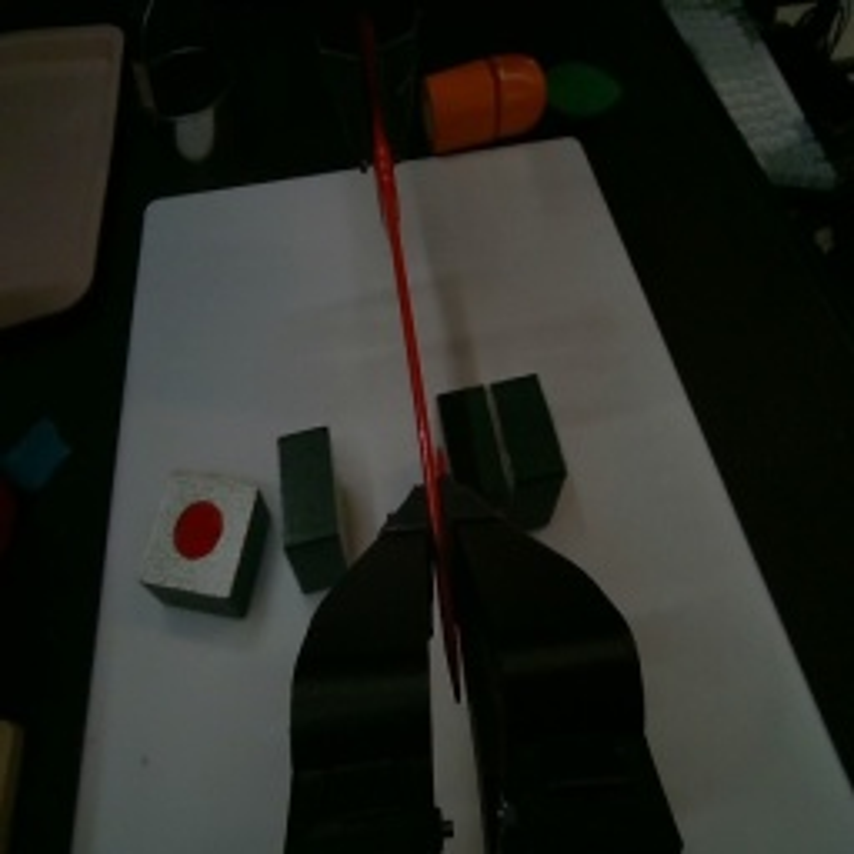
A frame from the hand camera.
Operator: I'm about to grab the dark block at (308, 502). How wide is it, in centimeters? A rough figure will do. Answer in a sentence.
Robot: A gripper closing on the dark block at (308, 502) needs an opening of about 2 centimeters.
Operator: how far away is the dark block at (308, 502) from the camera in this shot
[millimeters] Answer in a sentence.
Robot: The dark block at (308, 502) sits 186 millimeters from the camera.
